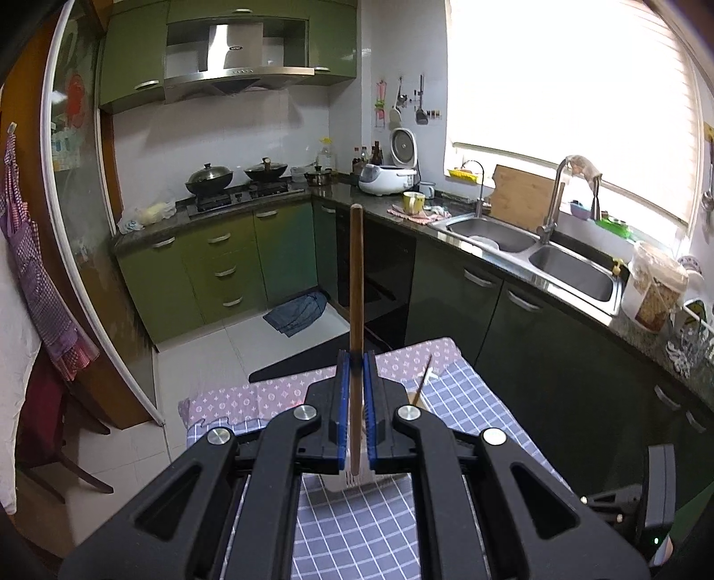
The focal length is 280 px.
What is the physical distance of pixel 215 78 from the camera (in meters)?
1.045

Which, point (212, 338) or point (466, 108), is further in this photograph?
point (212, 338)

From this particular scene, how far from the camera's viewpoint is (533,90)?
32.75 inches

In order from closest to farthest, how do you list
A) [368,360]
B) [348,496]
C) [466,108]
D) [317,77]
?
[368,360], [348,496], [466,108], [317,77]

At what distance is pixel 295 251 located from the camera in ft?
5.893

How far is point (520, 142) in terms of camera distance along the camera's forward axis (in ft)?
3.409

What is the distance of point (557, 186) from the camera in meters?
0.836

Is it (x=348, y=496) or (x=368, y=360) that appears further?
(x=348, y=496)

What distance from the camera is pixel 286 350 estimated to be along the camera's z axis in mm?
1610

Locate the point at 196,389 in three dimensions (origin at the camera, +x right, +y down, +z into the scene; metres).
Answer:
(-0.891, 0.545, 1.297)

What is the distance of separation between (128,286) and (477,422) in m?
1.734

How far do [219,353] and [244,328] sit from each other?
0.268 m

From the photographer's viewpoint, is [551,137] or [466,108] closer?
[551,137]

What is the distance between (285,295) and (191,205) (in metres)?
0.932

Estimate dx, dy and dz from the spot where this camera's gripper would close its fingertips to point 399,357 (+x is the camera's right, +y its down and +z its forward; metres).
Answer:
(0.099, 0.107, 0.454)

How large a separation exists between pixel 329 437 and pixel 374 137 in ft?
6.761

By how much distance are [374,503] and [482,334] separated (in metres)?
0.775

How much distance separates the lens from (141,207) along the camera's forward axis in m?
1.343

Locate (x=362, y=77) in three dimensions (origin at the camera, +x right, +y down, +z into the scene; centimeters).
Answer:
(5.8, -154.3, 152.6)

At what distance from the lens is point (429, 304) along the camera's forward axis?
1135 mm

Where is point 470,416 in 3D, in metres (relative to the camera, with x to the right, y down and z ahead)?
(0.217, 0.231, 0.445)

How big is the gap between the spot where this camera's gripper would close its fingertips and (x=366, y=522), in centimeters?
33.7

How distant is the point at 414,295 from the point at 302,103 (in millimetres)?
1789

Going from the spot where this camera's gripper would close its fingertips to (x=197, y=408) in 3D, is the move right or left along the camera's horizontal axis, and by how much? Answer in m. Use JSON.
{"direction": "left", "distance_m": 0.315}

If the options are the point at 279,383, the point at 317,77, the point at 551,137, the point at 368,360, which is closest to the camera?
the point at 368,360

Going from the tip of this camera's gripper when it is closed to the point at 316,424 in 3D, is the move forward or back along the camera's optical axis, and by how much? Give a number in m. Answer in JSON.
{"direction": "back", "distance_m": 0.054}

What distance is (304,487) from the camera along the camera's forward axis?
34.0 cm
